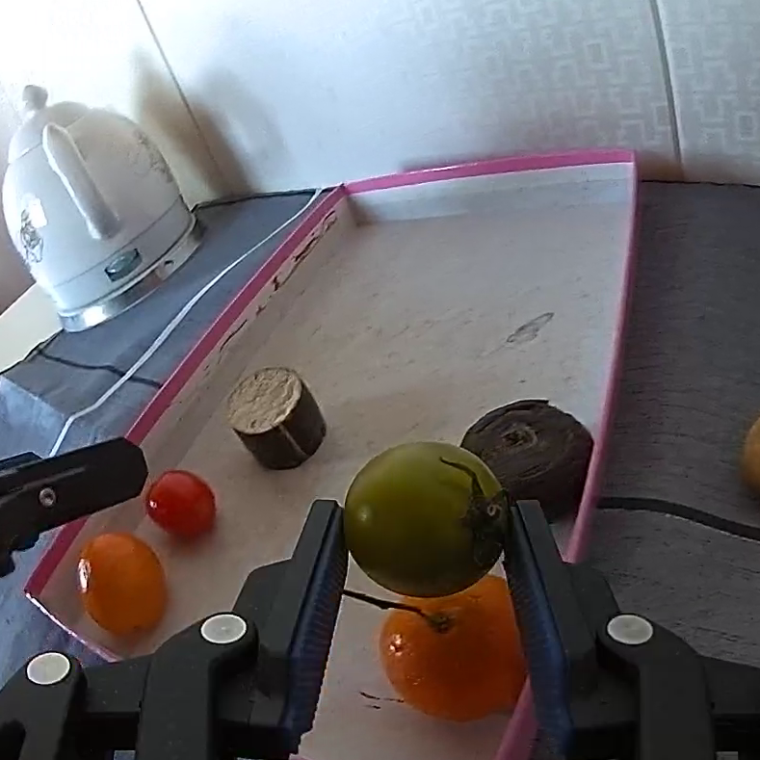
Prompt: If this photo were flipped top-to-bottom, which side of the orange at pixel 124,592 would the green tomato at pixel 424,505 be on: right or left?
Response: right

Prompt: If the two were slid sideways, each keeping its distance from the camera, until they overlapped in the picture, which of the orange at pixel 124,592 or the green tomato at pixel 424,505 would be partly hidden?
Response: the orange

Prompt: If I'm facing the camera, should I look to my right or left of the green tomato at pixel 424,505 to find the orange at pixel 124,592?
Response: right

